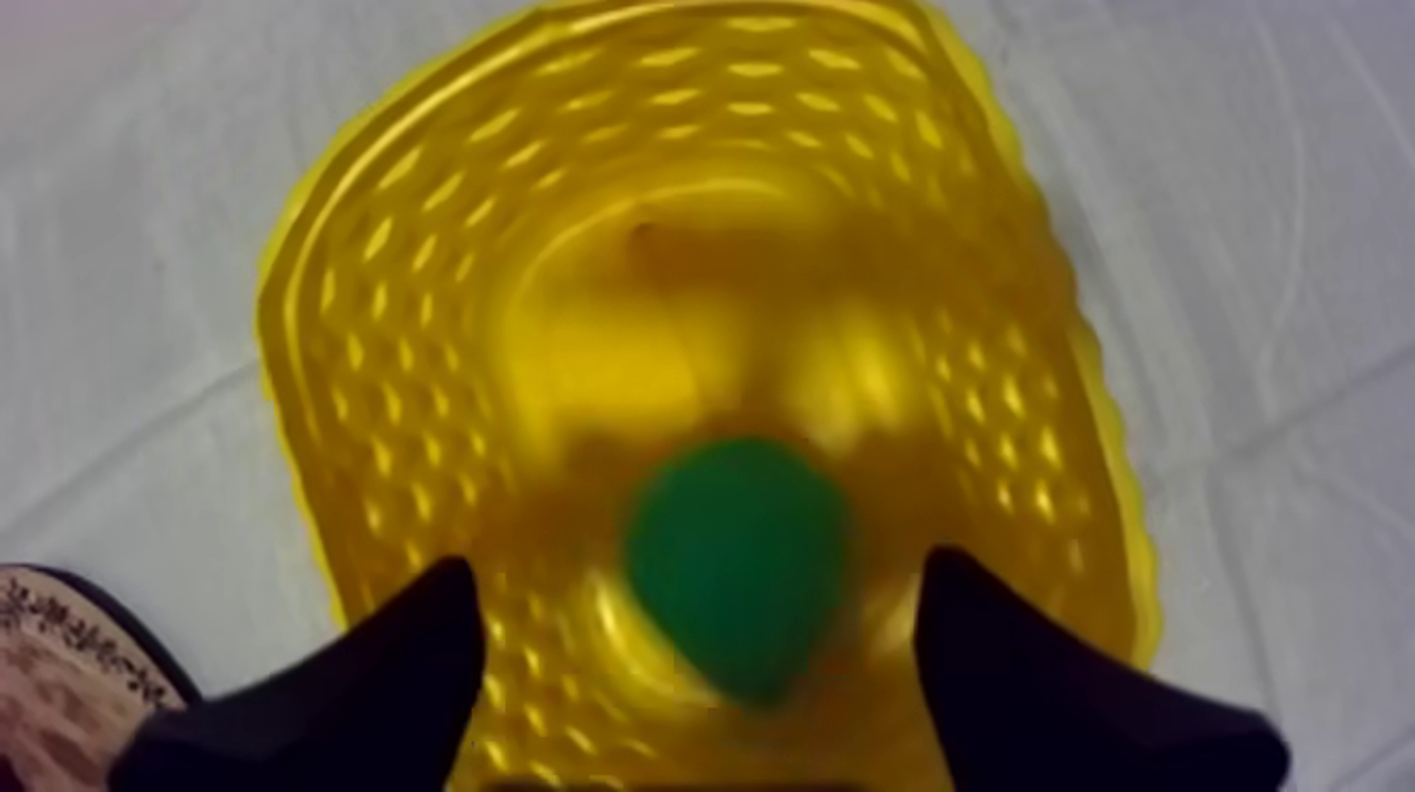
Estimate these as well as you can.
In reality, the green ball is 7.4 cm wide.
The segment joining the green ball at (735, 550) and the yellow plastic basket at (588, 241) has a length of 11.5 cm.
